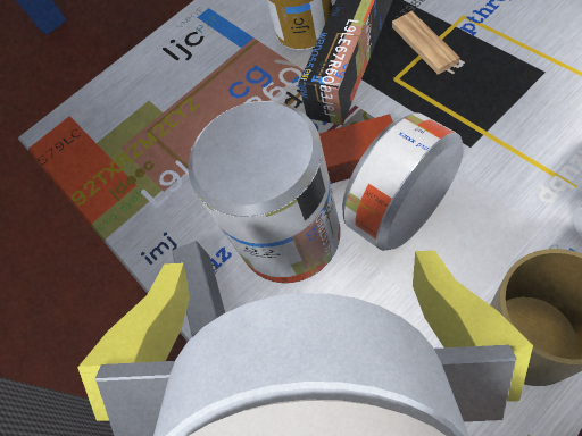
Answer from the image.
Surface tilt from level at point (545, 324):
0°
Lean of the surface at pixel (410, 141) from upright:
84°
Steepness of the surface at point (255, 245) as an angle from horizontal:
90°
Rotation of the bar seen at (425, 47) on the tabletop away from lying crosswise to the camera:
63°
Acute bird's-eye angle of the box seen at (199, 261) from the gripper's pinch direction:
74°
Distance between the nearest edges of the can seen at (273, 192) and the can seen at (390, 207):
0.2 inches
